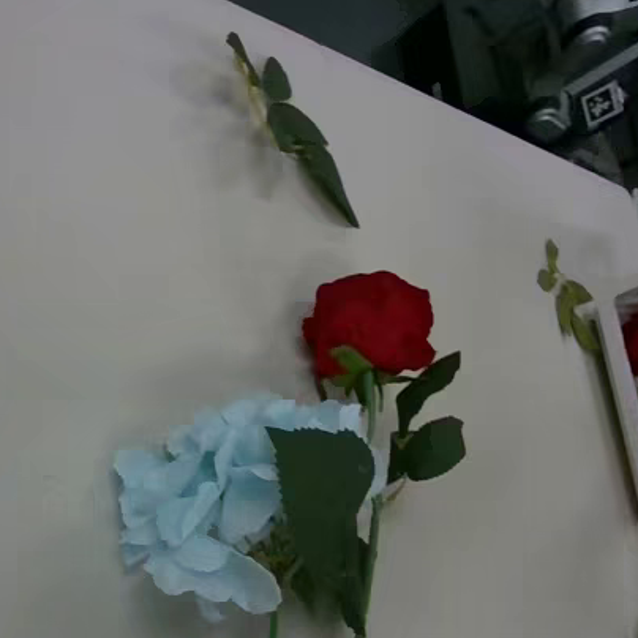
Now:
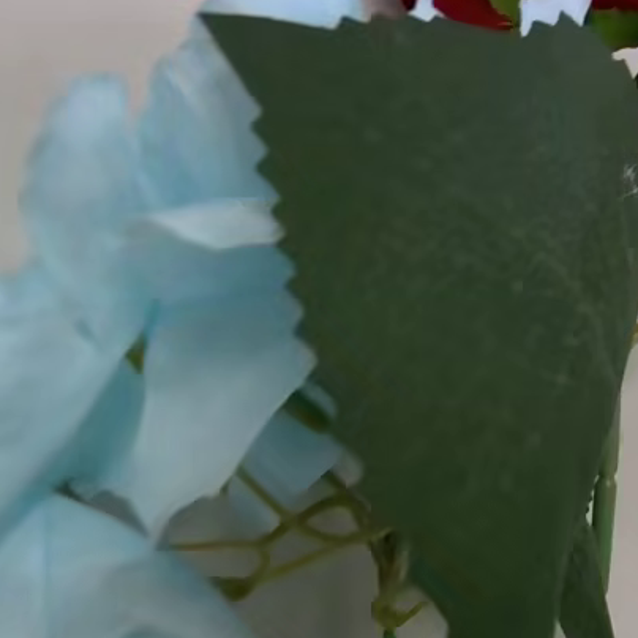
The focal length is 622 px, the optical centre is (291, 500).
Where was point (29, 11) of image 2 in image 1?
[167, 347]
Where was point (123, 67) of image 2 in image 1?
[196, 368]
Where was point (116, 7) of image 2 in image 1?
[196, 345]
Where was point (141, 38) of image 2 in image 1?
[204, 357]
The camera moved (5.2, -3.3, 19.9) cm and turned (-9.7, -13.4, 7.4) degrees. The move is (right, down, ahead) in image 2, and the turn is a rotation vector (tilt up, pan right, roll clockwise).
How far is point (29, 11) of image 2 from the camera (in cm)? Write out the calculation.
In image 1: (167, 347)
Lens distortion: too large to triangulate
Depth by eye ≈ 12.9 cm
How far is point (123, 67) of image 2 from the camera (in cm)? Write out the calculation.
In image 1: (196, 368)
Lens distortion: too large to triangulate
Depth by eye ≈ 13.9 cm
